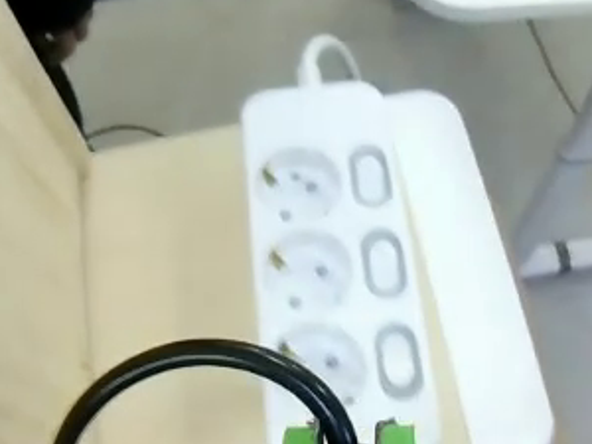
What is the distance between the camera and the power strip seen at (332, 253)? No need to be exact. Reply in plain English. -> That's 298mm.
